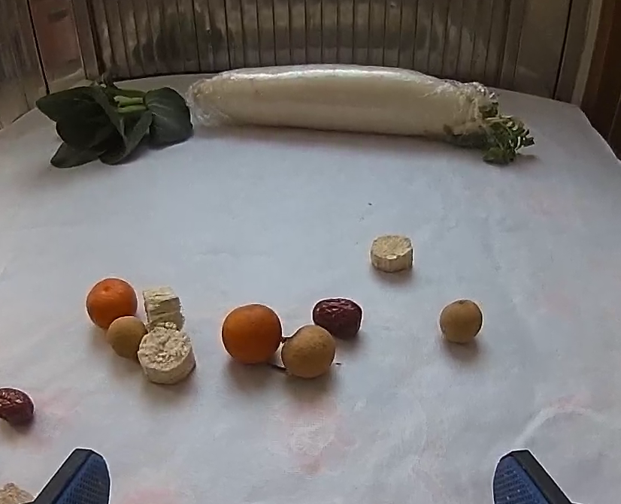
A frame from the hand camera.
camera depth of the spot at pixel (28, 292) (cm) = 30
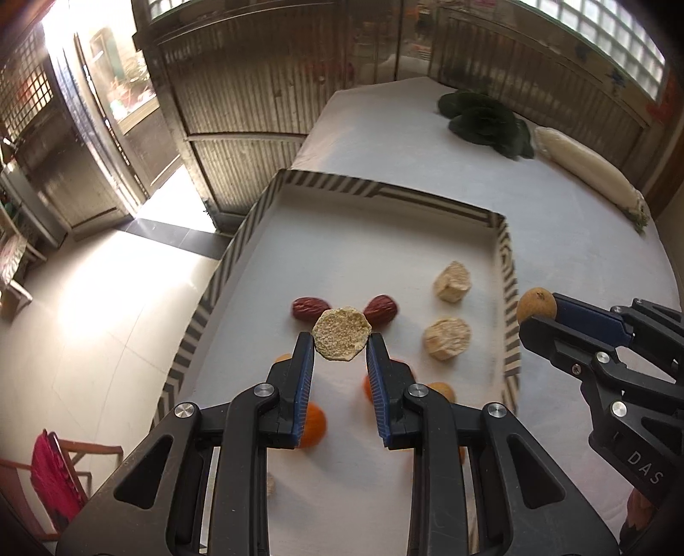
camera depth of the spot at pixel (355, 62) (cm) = 47
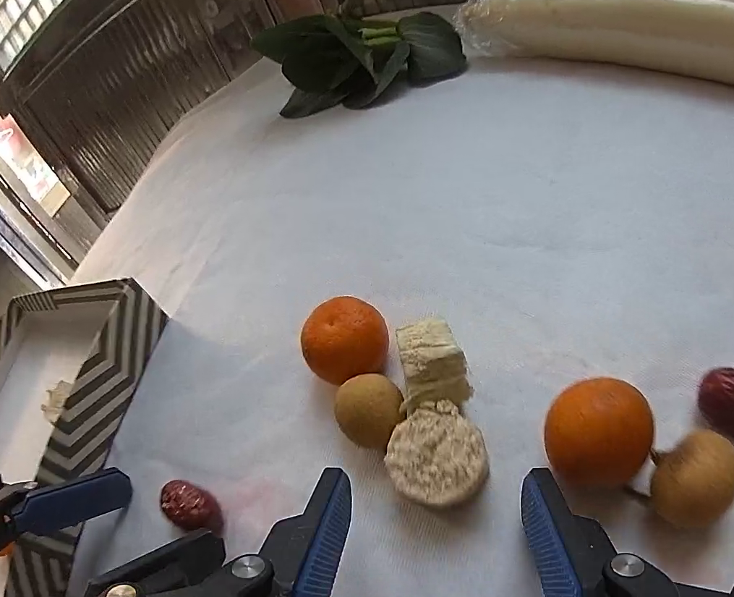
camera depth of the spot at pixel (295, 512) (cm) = 14
